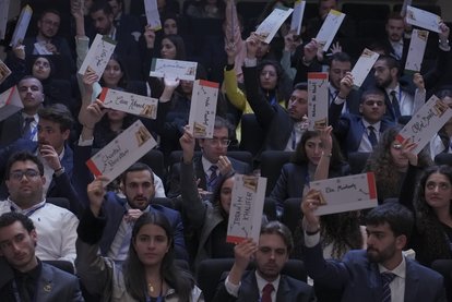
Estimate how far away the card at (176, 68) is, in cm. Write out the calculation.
Endpoints: (150, 67), (196, 71)
Actual size ~ 29.2 cm
Apparent size = sqrt((196 - 150)**2 + (71 - 67)**2) = 46 px
Focal length ~ 1410 px
Depth = focal length * actual size / apparent size = 1410 * 29.2 / 46 = 895.0 cm
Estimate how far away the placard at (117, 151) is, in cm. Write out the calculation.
Endpoints: (93, 175), (149, 131)
Actual size ~ 30.7 cm
Apparent size = sqrt((149 - 93)**2 + (175 - 131)**2) = 71 px
Depth = focal length * actual size / apparent size = 1410 * 30.7 / 71 = 609.7 cm
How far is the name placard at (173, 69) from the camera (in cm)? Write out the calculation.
Endpoints: (150, 67), (196, 71)
Actual size ~ 29.2 cm
Apparent size = sqrt((196 - 150)**2 + (71 - 67)**2) = 46 px
Depth = focal length * actual size / apparent size = 1410 * 29.2 / 46 = 895.0 cm
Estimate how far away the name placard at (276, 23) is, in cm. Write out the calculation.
Endpoints: (290, 8), (265, 42)
Actual size ~ 27.6 cm
Apparent size = sqrt((290 - 265)**2 + (42 - 8)**2) = 42 px
Depth = focal length * actual size / apparent size = 1410 * 27.6 / 42 = 926.6 cm
